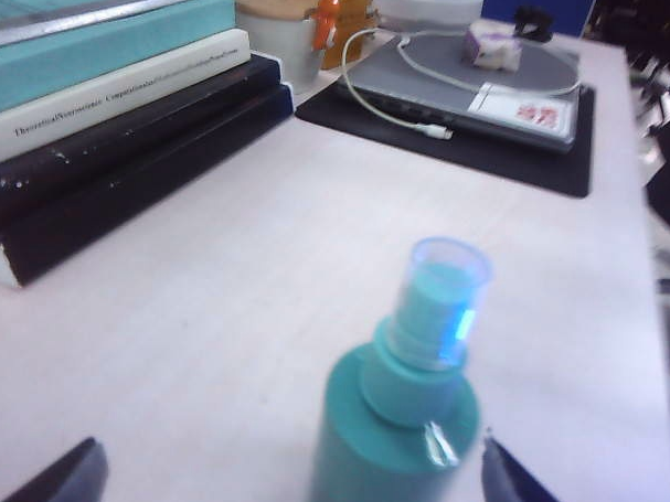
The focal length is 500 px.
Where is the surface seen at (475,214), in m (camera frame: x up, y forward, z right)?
(0.026, 0.354, 0.099)

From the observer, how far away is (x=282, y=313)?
0.26 m

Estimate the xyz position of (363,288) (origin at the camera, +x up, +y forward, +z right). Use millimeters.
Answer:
(-21, 280, 16)

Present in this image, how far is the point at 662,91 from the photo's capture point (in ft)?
7.91

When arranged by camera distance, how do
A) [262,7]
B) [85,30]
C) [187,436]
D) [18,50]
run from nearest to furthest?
[187,436]
[18,50]
[85,30]
[262,7]

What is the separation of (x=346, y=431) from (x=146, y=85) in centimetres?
28.2

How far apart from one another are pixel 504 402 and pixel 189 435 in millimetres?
139

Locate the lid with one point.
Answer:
[450,277]

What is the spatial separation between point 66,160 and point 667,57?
284.0 centimetres

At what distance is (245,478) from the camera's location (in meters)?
0.19

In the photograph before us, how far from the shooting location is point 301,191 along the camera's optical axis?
0.35m

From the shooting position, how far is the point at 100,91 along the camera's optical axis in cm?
30.1

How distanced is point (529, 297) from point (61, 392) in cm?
24.2

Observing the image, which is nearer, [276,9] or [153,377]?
[153,377]

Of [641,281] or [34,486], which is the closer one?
[34,486]

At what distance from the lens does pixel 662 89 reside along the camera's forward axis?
2417 millimetres

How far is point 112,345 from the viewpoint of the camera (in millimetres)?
231

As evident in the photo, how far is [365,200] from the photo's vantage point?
0.35m
